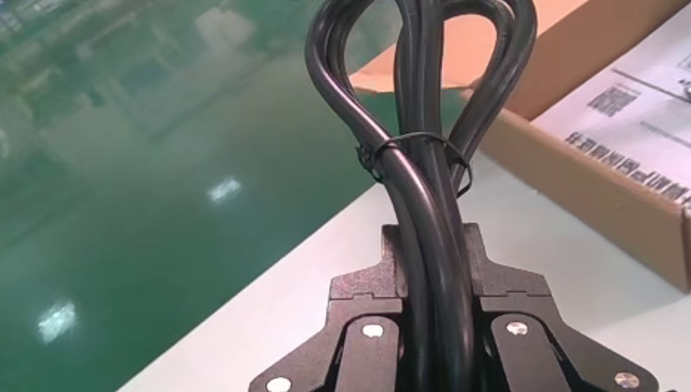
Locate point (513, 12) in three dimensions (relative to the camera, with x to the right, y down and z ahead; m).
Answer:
(0.044, -0.048, 0.169)

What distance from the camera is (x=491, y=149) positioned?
0.409m

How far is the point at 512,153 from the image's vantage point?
381 mm

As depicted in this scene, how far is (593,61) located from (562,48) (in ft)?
0.092

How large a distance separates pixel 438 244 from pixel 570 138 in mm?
291

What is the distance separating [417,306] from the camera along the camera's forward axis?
132mm

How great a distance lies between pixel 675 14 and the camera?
435mm

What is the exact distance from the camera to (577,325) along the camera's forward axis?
11.79 inches

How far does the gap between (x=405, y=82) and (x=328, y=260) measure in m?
0.275

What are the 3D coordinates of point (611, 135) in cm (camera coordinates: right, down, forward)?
(16.0, -3.6, 38.1)

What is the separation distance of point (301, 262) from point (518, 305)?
1.036 ft

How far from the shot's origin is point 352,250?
420 mm

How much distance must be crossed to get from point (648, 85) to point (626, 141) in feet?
0.171

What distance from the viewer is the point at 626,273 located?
307mm

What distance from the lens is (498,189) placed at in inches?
15.60

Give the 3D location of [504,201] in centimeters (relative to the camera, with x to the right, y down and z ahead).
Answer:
(9.7, 0.3, 38.6)

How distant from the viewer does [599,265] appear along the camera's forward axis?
12.56 inches

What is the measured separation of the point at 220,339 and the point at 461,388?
0.322 meters
